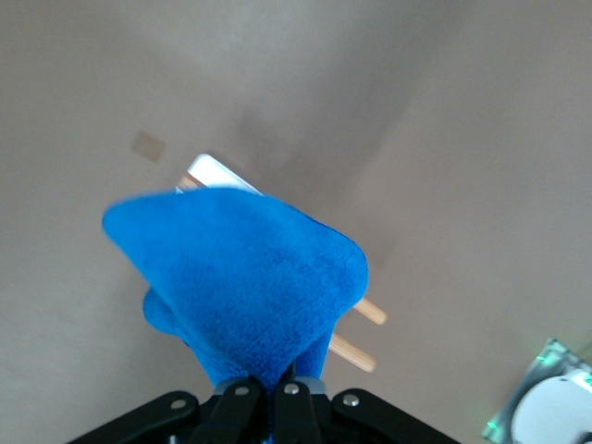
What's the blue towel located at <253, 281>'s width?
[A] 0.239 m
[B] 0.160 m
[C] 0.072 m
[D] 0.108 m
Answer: C
